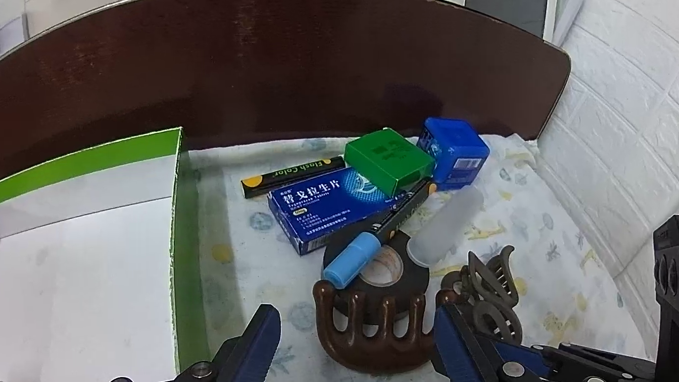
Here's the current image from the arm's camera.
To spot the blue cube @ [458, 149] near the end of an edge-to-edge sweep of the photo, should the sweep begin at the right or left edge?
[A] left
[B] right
A
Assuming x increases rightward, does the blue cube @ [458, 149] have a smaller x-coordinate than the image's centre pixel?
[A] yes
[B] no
B
